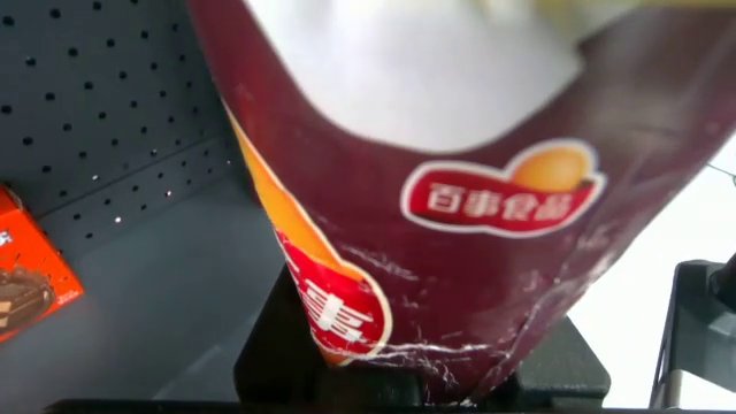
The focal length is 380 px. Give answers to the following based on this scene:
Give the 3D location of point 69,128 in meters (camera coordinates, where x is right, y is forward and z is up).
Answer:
(-0.215, 0.270, 0.060)

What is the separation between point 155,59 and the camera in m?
0.29

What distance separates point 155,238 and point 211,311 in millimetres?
95

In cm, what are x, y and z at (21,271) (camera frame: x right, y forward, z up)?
(-22.9, 24.8, -4.0)

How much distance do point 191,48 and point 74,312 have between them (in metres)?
0.22

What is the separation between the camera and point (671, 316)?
1.466 ft

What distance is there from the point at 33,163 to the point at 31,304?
9.8 cm

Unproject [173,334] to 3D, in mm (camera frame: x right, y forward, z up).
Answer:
(-145, 281, -91)

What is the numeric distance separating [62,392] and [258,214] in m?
0.20

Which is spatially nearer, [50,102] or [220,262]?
[50,102]

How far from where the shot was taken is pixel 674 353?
1.341ft

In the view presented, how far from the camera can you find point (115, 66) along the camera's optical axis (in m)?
0.27

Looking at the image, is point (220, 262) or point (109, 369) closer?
point (109, 369)

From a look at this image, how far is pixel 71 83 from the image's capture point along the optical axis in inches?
10.12

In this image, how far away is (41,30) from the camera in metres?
0.23

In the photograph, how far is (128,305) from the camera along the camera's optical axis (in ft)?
0.95

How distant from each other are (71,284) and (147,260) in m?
0.05

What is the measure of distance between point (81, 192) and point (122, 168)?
0.114ft

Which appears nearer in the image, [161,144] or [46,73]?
[46,73]

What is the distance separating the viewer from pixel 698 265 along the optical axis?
0.48 m

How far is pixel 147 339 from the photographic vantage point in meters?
0.28
